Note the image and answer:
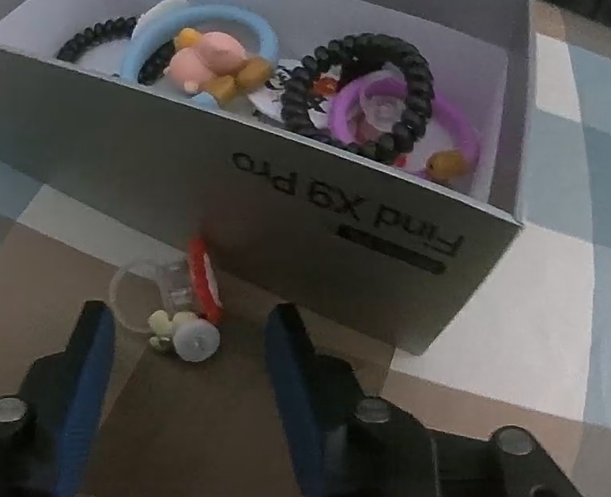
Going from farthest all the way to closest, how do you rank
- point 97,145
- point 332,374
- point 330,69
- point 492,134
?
point 330,69
point 492,134
point 97,145
point 332,374

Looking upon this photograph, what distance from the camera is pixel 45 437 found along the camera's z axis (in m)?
0.066

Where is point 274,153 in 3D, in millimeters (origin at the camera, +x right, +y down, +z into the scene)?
(-6, -18, 90)

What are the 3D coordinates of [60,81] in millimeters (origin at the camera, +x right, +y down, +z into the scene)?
(-56, -38, 98)

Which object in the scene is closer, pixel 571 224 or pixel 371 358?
pixel 371 358

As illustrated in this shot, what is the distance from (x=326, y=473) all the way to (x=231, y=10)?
0.536 feet

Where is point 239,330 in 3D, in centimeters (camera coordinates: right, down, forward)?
(-1.8, 2.3, 13.2)

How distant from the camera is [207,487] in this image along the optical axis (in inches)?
4.33

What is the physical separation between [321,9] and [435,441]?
0.146 meters

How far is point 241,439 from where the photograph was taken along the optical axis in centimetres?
11.7

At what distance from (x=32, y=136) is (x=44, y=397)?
89 mm

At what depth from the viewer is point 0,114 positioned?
12.5 centimetres

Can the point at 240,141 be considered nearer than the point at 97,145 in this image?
Yes

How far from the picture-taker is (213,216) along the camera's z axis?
0.385 feet

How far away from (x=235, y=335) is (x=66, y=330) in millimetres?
49

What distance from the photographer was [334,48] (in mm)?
156

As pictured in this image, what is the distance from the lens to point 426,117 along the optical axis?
14.1cm

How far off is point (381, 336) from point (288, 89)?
0.084 meters

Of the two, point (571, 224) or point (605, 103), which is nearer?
point (571, 224)

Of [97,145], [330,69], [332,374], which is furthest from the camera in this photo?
[330,69]

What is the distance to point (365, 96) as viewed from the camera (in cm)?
15.8

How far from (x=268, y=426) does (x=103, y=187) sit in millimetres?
82

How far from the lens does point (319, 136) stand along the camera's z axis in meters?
0.145
